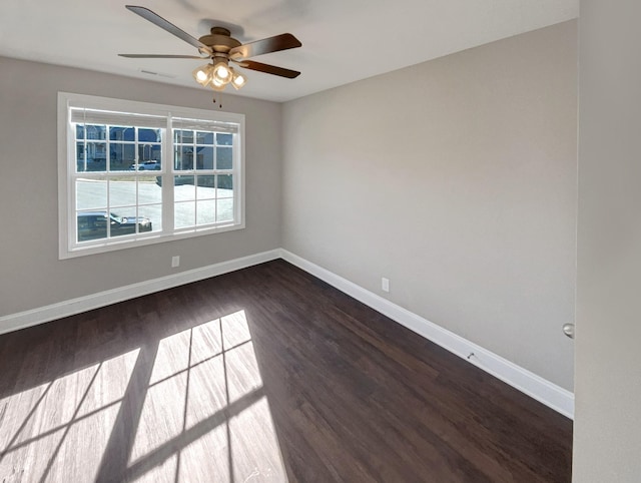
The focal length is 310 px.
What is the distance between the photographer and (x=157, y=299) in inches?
145

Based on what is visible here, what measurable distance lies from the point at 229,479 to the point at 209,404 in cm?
58

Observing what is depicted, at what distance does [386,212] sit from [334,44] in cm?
161

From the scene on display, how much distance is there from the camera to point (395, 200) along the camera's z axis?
318cm

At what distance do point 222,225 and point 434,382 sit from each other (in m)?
3.32

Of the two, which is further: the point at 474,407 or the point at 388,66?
the point at 388,66

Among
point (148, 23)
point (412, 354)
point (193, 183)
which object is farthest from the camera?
point (193, 183)

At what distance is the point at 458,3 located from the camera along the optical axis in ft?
5.82

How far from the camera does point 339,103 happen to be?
3695 mm

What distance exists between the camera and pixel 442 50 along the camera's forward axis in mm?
2445

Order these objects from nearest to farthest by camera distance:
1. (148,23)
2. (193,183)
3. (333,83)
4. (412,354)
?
(148,23) → (412,354) → (333,83) → (193,183)

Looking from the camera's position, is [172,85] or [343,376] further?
[172,85]

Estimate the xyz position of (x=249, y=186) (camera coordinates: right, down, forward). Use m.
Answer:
(-1.03, -0.80, 4.61)

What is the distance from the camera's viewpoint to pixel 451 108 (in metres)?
2.57

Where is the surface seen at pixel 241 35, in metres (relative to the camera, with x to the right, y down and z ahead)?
(-0.57, -1.48, 2.27)

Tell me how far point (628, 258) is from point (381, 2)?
1.86 meters

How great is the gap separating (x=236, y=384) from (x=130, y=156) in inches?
112

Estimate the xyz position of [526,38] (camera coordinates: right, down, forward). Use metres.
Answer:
(1.37, -1.35, 2.09)

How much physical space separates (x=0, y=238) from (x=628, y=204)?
415 centimetres

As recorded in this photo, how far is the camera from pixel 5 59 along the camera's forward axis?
271cm

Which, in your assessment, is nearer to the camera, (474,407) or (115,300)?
(474,407)

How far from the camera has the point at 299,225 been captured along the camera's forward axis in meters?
4.67

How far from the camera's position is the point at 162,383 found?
2.32 m
